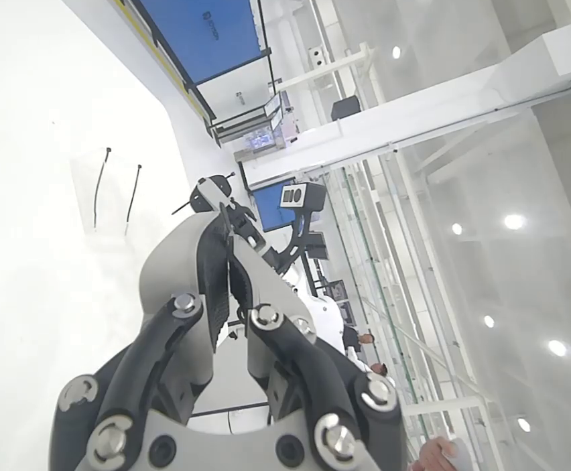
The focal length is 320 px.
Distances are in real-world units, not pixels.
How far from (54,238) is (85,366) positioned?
0.418 feet

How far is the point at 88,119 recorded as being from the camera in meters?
0.360

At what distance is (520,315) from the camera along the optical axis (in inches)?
165.04

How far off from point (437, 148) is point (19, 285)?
17.635ft

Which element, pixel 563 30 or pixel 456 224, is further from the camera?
pixel 456 224

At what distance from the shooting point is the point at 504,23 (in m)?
3.279

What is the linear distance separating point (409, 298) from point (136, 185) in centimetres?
592.7

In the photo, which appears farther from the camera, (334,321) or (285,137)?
(285,137)

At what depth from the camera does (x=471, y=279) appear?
15.926ft

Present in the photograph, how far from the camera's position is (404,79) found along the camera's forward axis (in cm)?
479.7

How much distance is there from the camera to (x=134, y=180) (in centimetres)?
45.1

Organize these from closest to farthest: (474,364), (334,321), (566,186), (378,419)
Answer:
(378,419) < (334,321) < (566,186) < (474,364)

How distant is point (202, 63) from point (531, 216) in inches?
149.45

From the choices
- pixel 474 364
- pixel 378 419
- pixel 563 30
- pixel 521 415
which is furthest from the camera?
pixel 474 364

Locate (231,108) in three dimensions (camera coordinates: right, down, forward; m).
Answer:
(-0.659, -1.556, 3.615)

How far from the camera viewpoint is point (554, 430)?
404.2 cm

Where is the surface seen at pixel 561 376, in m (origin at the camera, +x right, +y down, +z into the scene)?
(2.991, 1.544, 3.832)

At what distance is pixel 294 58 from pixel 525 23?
3.006m

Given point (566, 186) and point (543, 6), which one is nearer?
point (543, 6)

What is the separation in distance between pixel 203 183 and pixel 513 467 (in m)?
6.472

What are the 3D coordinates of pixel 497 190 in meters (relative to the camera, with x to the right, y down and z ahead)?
(2.460, -0.539, 4.099)

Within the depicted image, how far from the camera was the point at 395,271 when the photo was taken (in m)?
5.849

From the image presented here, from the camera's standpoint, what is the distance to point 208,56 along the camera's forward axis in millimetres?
2708
